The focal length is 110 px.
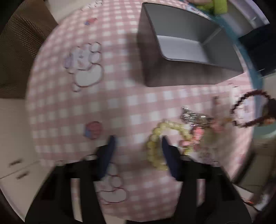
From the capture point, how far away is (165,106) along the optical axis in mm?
135

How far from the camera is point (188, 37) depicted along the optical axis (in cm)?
14.4

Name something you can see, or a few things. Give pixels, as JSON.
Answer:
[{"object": "silver chain", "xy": [191, 115]}, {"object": "yellow bead string", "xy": [155, 146]}]

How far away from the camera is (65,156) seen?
0.113m

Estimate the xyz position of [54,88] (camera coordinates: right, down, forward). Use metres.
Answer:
(-0.125, -0.033, 0.119)

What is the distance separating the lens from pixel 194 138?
0.136 meters

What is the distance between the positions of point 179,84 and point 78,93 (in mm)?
136

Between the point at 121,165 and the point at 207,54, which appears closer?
the point at 121,165

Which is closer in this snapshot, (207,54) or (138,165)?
(138,165)

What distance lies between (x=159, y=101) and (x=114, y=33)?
0.132 metres

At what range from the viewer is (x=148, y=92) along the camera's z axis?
0.439ft

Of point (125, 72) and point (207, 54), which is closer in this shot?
point (125, 72)

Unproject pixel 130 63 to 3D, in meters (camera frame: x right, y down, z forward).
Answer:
(-0.010, -0.064, 0.135)

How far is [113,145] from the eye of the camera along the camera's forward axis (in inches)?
4.21

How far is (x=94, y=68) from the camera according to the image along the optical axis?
12.8cm

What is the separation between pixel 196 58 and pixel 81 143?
221mm

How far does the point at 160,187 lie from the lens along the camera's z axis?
0.409 feet

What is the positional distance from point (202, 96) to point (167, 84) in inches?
2.66
